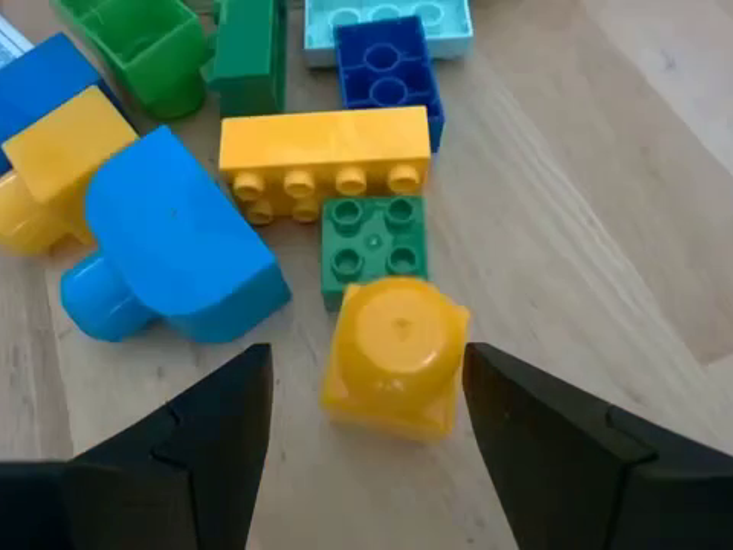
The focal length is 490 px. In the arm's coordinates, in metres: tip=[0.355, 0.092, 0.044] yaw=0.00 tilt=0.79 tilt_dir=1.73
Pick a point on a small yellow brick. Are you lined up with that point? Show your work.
Small yellow brick: at (397, 350)
Going straight down, the gripper lands at: (367, 361)
Offset right in the picture: about 0.007 m
Offset up in the picture: about -0.001 m
Picture right, in the arm's axes = (cos(yaw), sin(yaw)) = (cos(0.00), sin(0.00)) = (1.000, 0.000)
Picture up, in the arm's axes = (-sin(yaw), cos(yaw)) = (0.000, 1.000)
Move = offset right * picture right + offset up * picture up = 0.007 * (1.000, 0.000) + (-0.001) * (0.000, 1.000) = (0.007, -0.001) m
Target = tip + move = (0.355, 0.092) + (0.007, -0.001) = (0.362, 0.091) m
Length of the move = sqrt(0.007^2 + (-0.001)^2) = 0.007 m
Lined up (within 0.02 m)? 0.007 < 0.02, so yes
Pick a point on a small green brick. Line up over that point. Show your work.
Small green brick: at (373, 239)
Going straight down, the gripper lands at: (367, 361)
Offset right in the picture: about 0.002 m
Offset up in the picture: about 0.043 m
Picture right, in the arm's axes = (cos(yaw), sin(yaw)) = (cos(0.00), sin(0.00)) = (1.000, 0.000)
Picture up, in the arm's axes = (-sin(yaw), cos(yaw)) = (0.000, 1.000)
Move = offset right * picture right + offset up * picture up = 0.002 * (1.000, 0.000) + 0.043 * (0.000, 1.000) = (0.002, 0.043) m
Target = tip + move = (0.355, 0.092) + (0.002, 0.043) = (0.357, 0.135) m
Length of the move = sqrt(0.002^2 + 0.043^2) = 0.043 m
Lined up before the move (within 0.02 m)? 0.043 >= 0.02, so no
